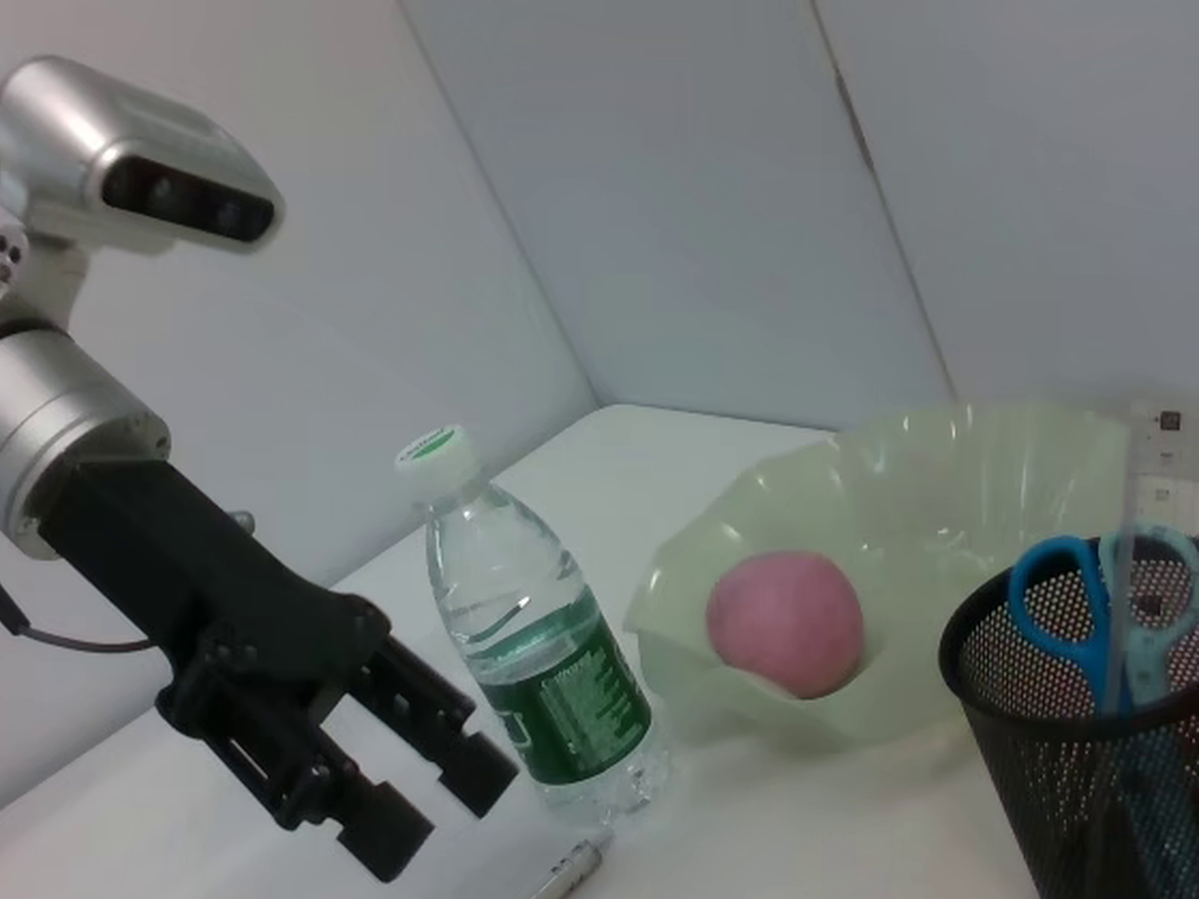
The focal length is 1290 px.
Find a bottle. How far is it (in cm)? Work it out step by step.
Pixel: (529, 632)
Edges: (426, 438), (628, 813)
Size in pixels = √((628 - 426)² + (813 - 438)²) = 426 px
Physical size ≈ 17.8 cm
Distance = focal length · physical size / size in pixels = 1290 · 17.8 / 426 = 53.9 cm
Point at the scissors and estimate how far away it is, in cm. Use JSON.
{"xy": [1144, 643], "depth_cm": 35.7}
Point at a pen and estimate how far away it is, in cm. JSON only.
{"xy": [583, 861], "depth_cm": 51.9}
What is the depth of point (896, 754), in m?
0.50
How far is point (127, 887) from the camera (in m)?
0.69
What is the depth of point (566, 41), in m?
0.77
